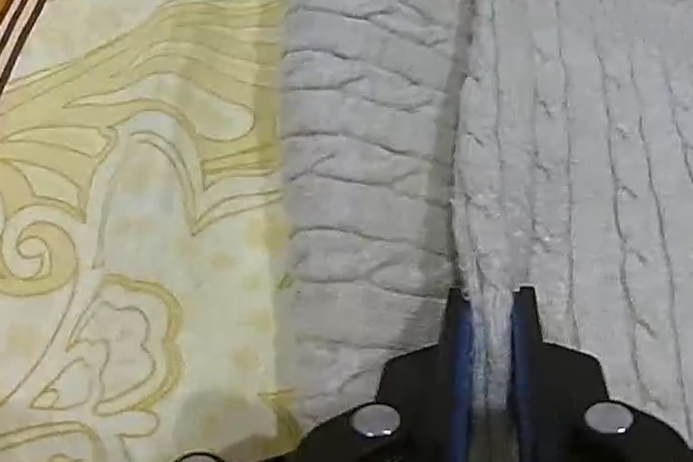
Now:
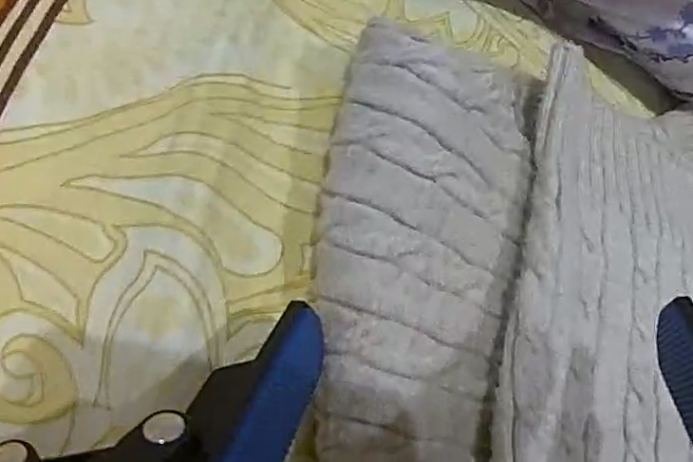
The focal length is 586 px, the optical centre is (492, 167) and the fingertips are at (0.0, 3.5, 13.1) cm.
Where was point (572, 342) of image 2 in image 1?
[535, 148]
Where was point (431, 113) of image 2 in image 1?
out of view
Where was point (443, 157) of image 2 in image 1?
out of view
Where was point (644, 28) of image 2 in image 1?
out of view
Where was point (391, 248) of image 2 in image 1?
[334, 77]
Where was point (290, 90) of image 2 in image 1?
[250, 2]
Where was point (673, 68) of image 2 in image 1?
out of view
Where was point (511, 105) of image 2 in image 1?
out of view
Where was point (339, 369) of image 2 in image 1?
[298, 189]
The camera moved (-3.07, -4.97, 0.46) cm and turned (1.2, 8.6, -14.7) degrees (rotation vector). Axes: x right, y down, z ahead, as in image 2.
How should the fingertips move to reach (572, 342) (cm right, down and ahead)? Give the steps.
Match in image 1: (535, 148)
Lens distortion: small
Corrected for the turn = (535, 148) rotated by (-1.2, -8.6, 14.7) degrees = (450, 160)
Shift in y = 160 − 342 = -182 px
Pixels from centre = 160 − 167 = -7 px
Depth = (focal length × move down − pixels from centre × move ahead) ÷ shift = (586 × (-4.97) − (-7) × 0.46) ÷ (-182) = (-2912.42 − (-3.22)) ÷ (-182) = -2909.2 ÷ (-182) = 16.0 cm
Right of the camera ≈ 2.3 cm
Down from the camera ≈ 5.0 cm
Offset = (right, down, depth) − fingertips = (2.3, 5.0, 16.0) − (0.0, 3.5, 13.1) = (2.3, 1.5, 2.9) cm
Between the fingers? no
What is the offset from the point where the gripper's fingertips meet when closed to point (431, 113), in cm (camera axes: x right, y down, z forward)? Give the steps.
Match in image 1: out of view, so can't triangulate
Estimated depth ≈ 16.7 cm
Right of the camera = (x − centre x) × depth ÷ focal length = (431 − 492) × 16.7 ÷ 586 = -1.7 cm
Down from the camera = (y − centre y) × depth ÷ focal length = (113 − 167) × 16.7 ÷ 586 = -1.5 cm
Offset = (right, down, depth) − fingertips = (-1.7, -1.5, 16.7) − (0.0, 3.5, 13.1) = (-1.7, -5.0, 3.6) cm
Between the fingers? no
